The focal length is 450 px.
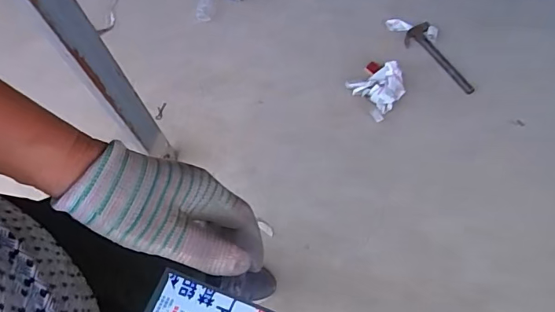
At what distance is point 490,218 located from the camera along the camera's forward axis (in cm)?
119.6

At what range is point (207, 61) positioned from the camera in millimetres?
1515

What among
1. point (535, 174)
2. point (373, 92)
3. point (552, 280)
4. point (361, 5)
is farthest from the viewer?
point (361, 5)

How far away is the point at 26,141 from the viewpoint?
279 millimetres

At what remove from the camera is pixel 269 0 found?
156.9 cm

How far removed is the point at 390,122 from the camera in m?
1.375

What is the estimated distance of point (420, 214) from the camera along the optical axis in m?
1.244

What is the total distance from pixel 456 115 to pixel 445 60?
20.0cm

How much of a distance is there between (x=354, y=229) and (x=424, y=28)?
2.358 feet

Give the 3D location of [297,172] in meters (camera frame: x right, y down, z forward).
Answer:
(0.058, 0.048, 1.306)

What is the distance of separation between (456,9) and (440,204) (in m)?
0.693

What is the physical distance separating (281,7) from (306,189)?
2.196 ft

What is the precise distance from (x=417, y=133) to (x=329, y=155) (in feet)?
0.919

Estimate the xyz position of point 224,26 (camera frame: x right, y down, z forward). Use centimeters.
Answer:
(-18.2, -44.6, 156.0)

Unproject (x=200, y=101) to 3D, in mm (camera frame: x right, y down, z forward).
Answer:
(-251, -175, 1465)

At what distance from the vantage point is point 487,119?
1.352 meters

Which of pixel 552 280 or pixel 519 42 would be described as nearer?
pixel 552 280

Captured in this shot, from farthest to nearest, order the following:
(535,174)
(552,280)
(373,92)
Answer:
(373,92) → (535,174) → (552,280)

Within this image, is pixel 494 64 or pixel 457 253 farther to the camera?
pixel 494 64

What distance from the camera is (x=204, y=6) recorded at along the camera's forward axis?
158.6 centimetres

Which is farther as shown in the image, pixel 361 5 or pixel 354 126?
pixel 361 5

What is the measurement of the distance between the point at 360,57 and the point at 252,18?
15.67 inches

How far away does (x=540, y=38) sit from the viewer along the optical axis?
1.455 meters
